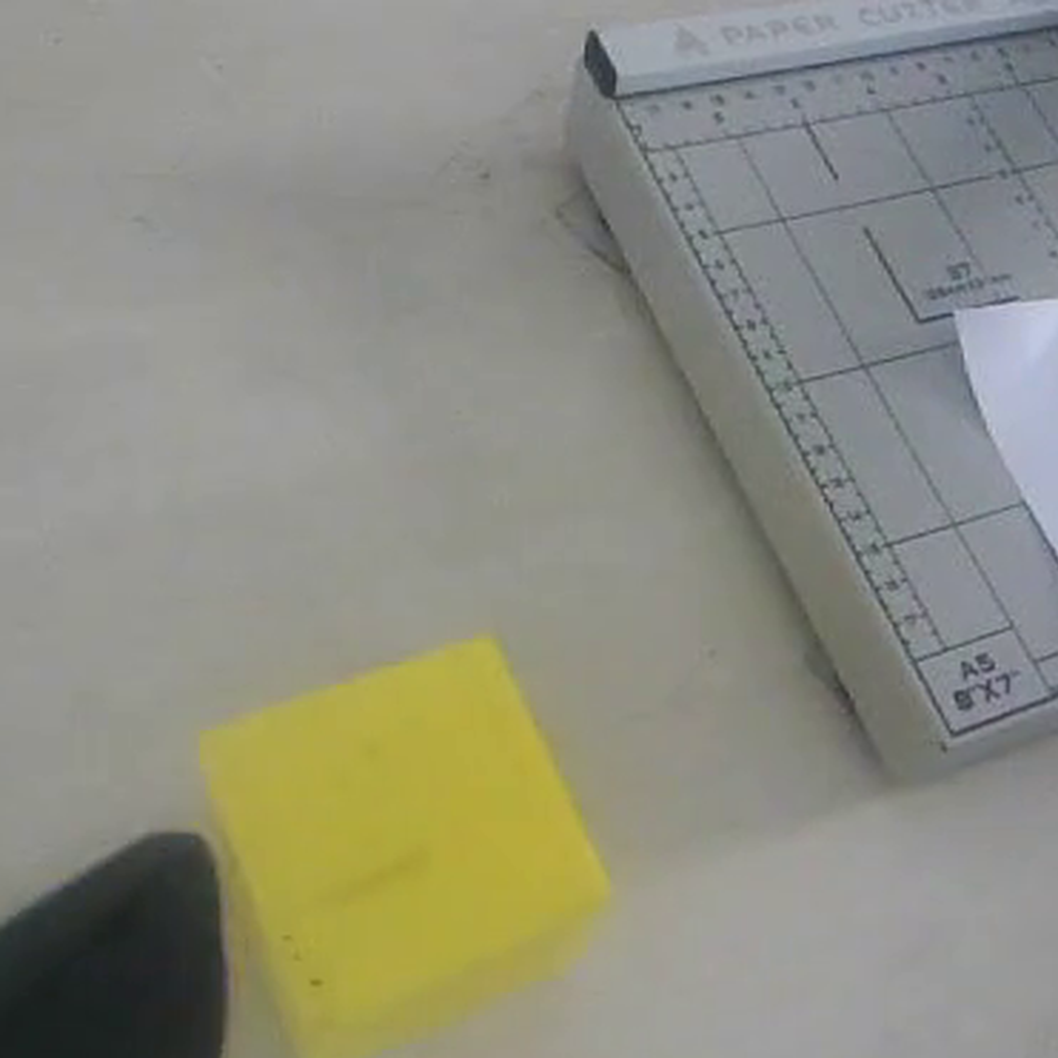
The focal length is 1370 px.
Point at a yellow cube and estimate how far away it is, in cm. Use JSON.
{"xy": [420, 876], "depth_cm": 25.6}
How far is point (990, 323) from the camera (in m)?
0.376
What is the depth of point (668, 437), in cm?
38.4
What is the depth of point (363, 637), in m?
0.339
